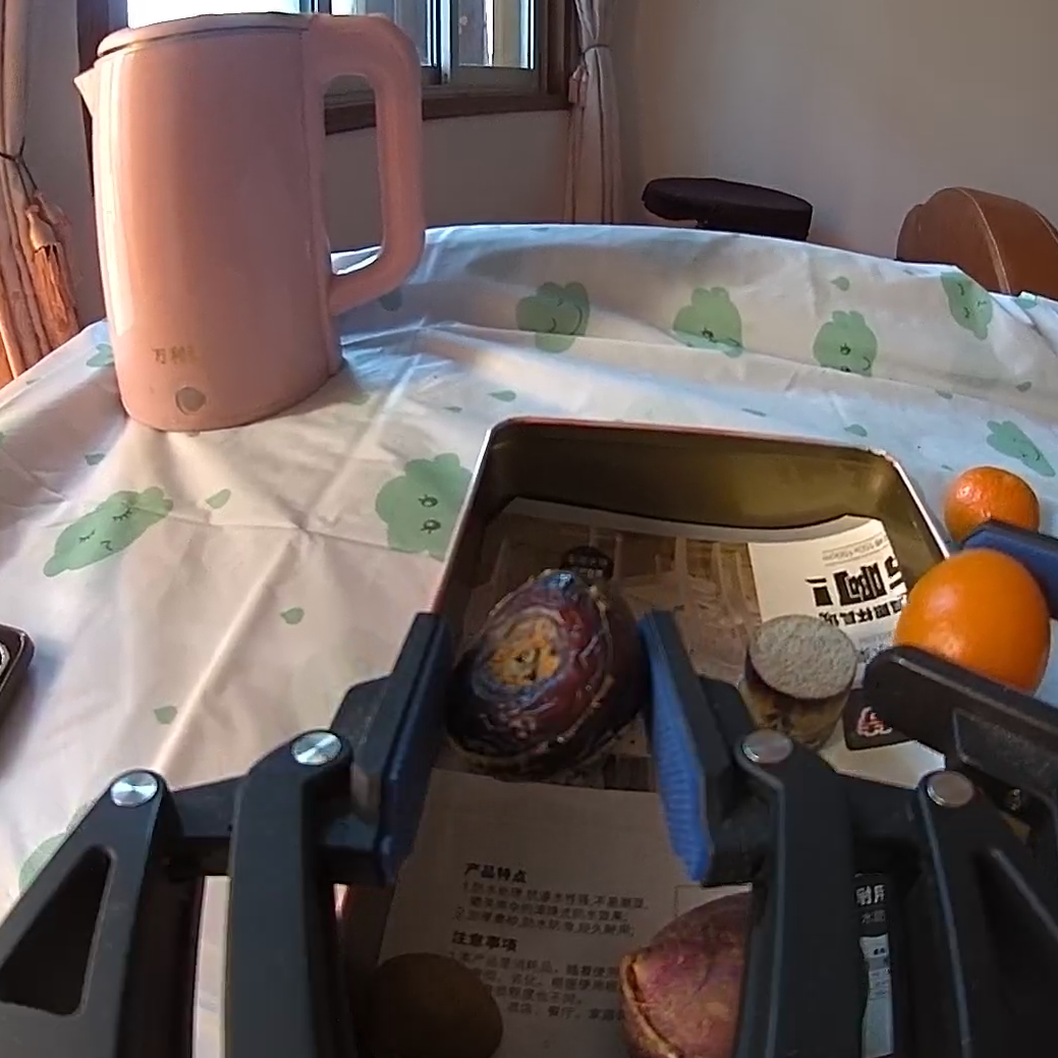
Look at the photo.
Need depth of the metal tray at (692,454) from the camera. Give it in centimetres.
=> 21.8 centimetres
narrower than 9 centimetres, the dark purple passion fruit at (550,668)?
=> Yes
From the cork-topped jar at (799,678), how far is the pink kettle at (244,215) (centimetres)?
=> 29.8 centimetres
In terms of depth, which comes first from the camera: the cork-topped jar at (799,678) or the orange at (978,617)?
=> The orange
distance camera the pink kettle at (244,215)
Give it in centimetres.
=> 25.9 centimetres
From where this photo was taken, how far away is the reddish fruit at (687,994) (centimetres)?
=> 7.4 centimetres
